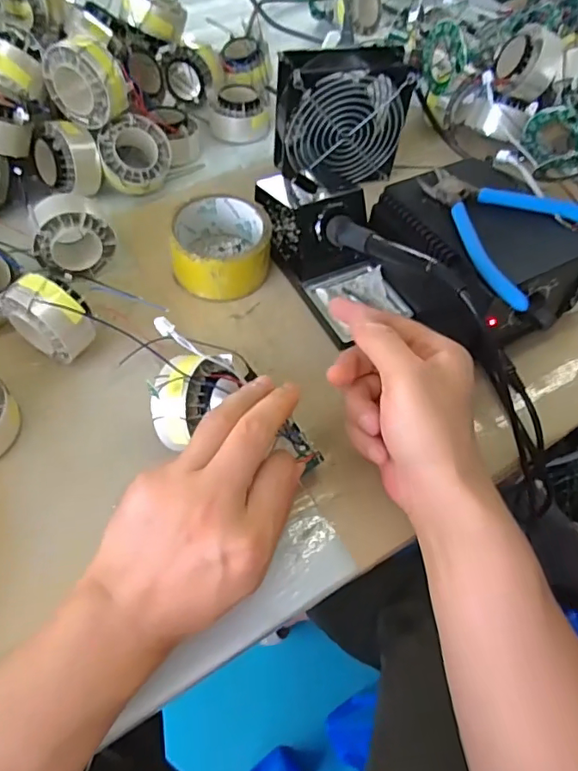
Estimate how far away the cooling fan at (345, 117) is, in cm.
51.0
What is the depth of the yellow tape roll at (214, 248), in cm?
46.2
